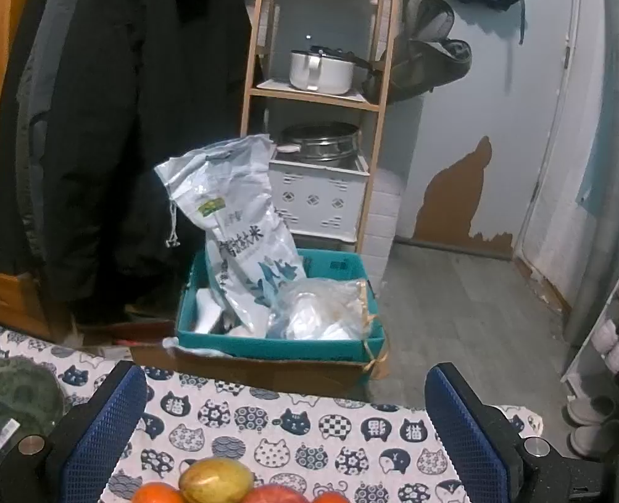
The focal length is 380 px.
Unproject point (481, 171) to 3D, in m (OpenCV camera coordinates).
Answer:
(0.795, -0.373, 1.612)

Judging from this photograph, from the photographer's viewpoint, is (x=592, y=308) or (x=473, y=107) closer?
(x=592, y=308)

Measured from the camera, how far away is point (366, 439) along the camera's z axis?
429 millimetres

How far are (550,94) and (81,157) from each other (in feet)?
5.986

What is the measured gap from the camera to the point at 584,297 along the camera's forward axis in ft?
3.917

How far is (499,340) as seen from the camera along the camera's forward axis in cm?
123.9

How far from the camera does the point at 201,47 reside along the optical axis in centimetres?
71.0

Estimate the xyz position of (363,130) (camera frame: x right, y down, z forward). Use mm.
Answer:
(152, -339, 1026)

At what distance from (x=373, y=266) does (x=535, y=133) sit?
1061 mm

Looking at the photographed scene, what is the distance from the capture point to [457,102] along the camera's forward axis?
146.6 cm

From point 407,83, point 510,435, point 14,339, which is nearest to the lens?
point 510,435

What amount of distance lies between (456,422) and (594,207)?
1736mm

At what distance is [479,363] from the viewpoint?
1.127 metres

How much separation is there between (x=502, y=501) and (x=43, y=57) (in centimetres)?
79.2

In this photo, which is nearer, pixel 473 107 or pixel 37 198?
pixel 37 198

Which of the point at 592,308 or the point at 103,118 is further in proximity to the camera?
the point at 592,308

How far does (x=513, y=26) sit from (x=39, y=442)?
1845 mm

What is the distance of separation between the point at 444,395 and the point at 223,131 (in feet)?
2.476

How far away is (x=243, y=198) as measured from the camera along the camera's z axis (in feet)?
2.266

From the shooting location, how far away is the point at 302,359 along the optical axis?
61.8 cm

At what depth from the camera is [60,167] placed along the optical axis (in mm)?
535

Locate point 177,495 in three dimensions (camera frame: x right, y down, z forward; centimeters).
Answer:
(-12.3, 23.2, 29.3)

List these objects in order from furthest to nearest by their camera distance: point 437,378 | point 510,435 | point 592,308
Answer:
point 592,308 > point 437,378 > point 510,435
